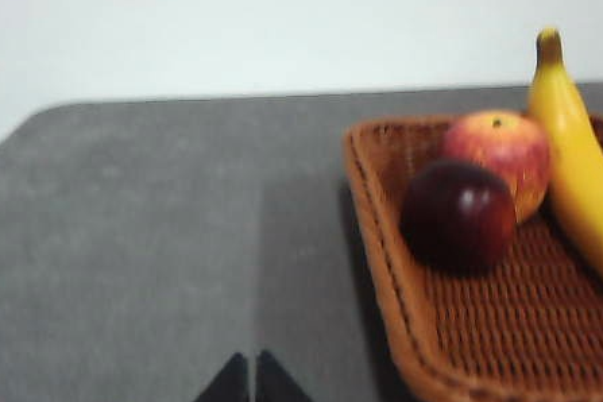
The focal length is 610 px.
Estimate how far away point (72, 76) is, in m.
0.699
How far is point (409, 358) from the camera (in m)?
0.225
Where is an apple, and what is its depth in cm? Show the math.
Pixel: (499, 140)
Endpoints: (463, 116), (545, 189)
Size in the image = √((545 - 463)² + (189 - 116)²) = 110 px
Real size ≈ 6.6 cm
Depth = focal length × real size / size in the image = 610 × 6.6 / 110 = 36.6 cm
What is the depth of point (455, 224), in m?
0.332
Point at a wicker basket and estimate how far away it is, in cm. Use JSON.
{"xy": [544, 370], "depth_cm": 28.9}
